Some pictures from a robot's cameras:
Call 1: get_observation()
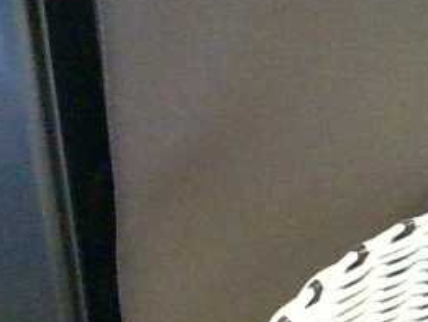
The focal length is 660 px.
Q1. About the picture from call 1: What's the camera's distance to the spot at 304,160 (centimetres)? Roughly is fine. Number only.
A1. 36

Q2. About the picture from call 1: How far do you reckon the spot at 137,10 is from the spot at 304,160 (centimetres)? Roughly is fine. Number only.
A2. 12

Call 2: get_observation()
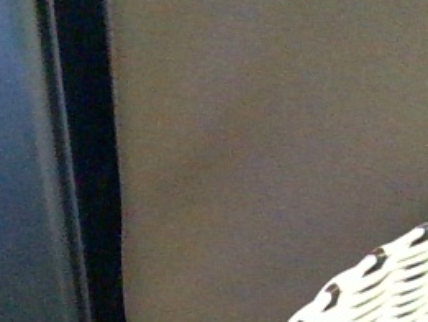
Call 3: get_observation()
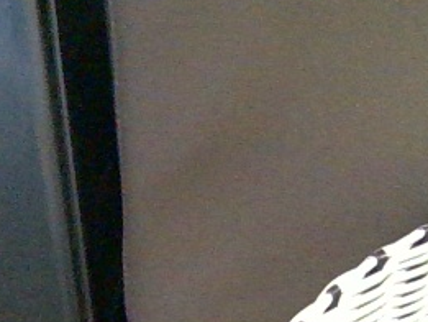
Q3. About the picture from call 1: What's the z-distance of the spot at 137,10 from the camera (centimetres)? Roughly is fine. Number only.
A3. 34

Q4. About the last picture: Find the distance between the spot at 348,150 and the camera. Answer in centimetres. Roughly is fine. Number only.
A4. 35

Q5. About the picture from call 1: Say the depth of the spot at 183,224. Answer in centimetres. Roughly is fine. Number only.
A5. 38

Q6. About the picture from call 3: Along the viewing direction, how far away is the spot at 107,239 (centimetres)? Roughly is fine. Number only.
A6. 40

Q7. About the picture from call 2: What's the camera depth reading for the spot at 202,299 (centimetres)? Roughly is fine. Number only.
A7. 40

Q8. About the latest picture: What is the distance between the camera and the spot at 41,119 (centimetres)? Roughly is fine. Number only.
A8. 33

